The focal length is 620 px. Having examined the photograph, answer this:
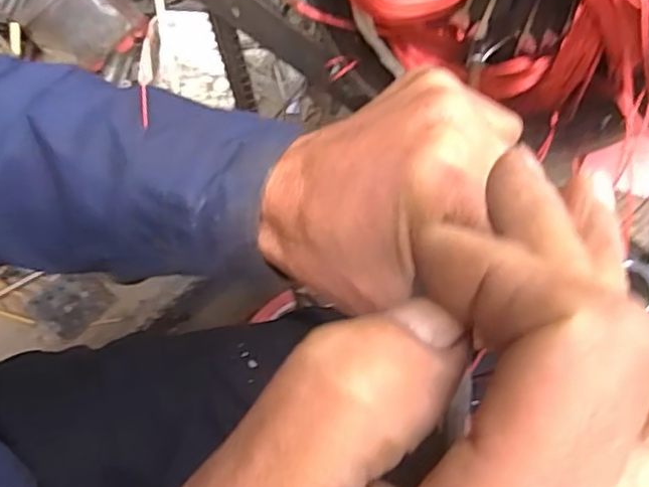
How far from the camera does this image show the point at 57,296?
2.700ft

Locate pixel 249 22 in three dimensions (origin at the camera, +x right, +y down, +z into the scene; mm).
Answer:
(-48, -151, 451)

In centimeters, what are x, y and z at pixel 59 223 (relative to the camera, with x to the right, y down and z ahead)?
(-10.5, -0.7, 27.4)

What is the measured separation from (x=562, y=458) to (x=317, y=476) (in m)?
0.039

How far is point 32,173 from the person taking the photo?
26.8cm

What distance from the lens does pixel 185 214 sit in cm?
24.2

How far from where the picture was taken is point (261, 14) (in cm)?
43.1

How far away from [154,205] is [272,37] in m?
0.233

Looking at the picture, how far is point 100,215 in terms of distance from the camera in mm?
256

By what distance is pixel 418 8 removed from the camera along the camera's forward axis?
234 mm

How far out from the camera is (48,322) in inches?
31.87

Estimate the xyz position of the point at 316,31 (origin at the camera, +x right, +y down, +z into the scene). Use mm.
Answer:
(-2, -134, 410)

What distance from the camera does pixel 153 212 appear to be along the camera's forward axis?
0.246 m

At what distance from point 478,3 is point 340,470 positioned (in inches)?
10.87

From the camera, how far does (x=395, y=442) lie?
10.1 centimetres
